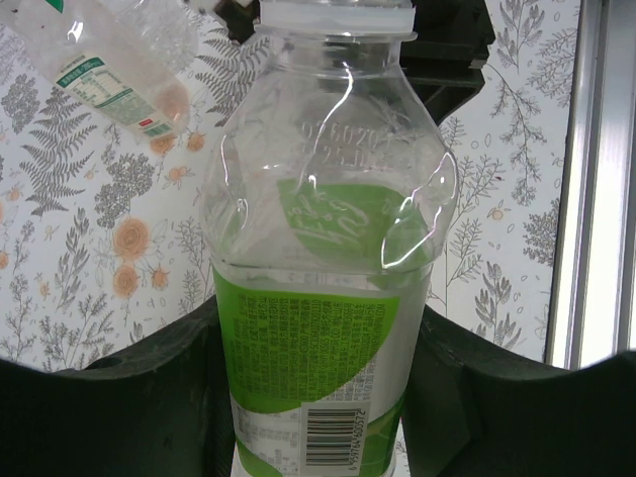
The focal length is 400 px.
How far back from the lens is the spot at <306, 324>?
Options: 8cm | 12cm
8cm

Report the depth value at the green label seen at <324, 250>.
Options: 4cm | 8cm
8cm

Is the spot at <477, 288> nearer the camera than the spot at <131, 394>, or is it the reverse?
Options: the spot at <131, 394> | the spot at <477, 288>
the spot at <131, 394>

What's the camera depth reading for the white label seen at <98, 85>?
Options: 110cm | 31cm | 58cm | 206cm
31cm

